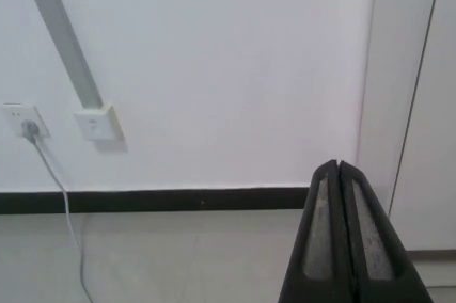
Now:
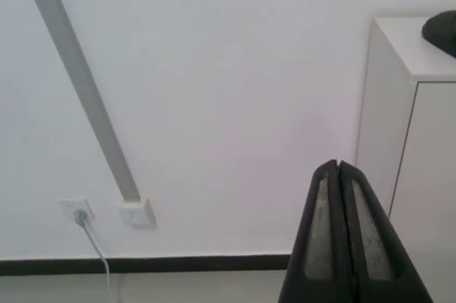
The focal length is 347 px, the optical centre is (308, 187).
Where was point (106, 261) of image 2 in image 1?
[66, 196]
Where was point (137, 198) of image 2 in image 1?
[98, 104]
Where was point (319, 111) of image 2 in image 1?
out of view
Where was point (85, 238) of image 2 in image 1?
[40, 162]
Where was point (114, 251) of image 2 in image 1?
[76, 181]
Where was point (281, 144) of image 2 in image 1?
[274, 21]
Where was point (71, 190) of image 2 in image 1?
[15, 91]
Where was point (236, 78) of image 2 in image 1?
out of view
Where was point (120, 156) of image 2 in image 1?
[72, 36]
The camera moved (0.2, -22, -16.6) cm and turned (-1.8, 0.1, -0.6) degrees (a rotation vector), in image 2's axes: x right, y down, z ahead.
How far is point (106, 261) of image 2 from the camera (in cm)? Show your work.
In image 1: (66, 196)
Lens distortion: small
With the camera's turn undone = (66, 196) rotated by (1.8, -0.1, 0.6) degrees = (65, 183)
Shift in y = 183 - 261 = -78 px
Pixels from centre = 183 - 187 = -4 px
Depth = (focal length × move down - pixels from centre × move ahead) / shift = (347 × (-22) - (-4) × (-16.6)) / (-78) = (-7634 - 66.4) / (-78) = -7700.4 / (-78) = 98.7 cm
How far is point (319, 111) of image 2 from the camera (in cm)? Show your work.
In image 1: out of view, so can't triangulate
Depth ≈ 72.1 cm
